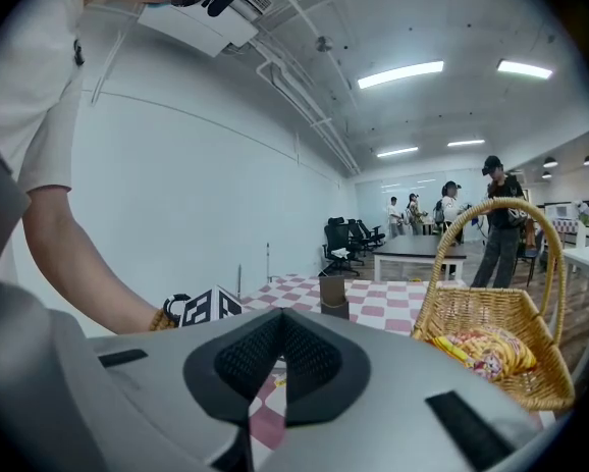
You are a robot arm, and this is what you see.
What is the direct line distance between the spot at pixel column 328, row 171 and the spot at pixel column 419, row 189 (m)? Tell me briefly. That's roughly 3.13 m.
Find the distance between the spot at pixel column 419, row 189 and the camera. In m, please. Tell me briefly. That's 3.99 m.
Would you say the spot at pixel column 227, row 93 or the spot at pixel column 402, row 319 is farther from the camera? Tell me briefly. The spot at pixel column 227, row 93, by depth.
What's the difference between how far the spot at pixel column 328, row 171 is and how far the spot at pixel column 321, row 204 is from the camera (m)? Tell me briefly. Looks like 0.49 m.
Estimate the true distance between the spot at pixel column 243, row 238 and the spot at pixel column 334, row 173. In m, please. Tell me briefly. 3.36 m or so.
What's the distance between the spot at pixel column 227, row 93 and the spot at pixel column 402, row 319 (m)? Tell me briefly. Roughly 2.23 m in a straight line.
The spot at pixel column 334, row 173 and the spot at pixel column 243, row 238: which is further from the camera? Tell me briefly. Looks like the spot at pixel column 334, row 173.
